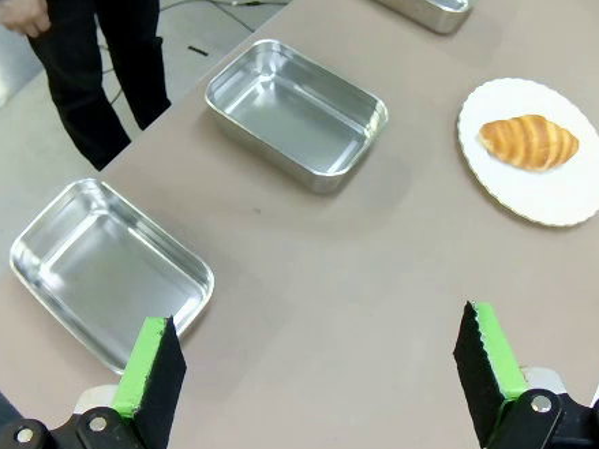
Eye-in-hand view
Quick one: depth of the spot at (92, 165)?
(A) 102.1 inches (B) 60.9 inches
(B)
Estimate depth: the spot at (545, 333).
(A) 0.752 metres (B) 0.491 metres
(B)
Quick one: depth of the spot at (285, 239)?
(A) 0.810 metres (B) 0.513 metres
(B)
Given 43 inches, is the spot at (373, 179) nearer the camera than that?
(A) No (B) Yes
(B)
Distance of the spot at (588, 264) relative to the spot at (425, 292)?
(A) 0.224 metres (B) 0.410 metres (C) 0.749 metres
(A)
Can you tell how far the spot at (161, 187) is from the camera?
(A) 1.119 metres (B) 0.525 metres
(B)
